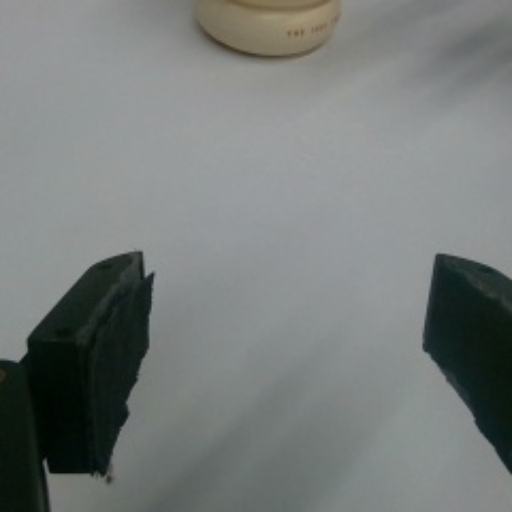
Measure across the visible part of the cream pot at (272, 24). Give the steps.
Real span: about 8.8 cm
Edges: (201, 28), (333, 28)
Span in pixels = 333 - 201 = 132 px
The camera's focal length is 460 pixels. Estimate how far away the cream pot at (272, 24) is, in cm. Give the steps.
Distance from the camera = focal length * real span / span in pixels = 460 * 8.8 / 132 = 30.7 cm
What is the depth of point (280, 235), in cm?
22.9
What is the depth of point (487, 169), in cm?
27.1
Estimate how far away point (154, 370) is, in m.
0.184
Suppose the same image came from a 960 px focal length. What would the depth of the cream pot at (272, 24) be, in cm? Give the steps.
Distance from the camera = focal length * real span / span in pixels = 960 * 8.8 / 132 = 64.0 cm
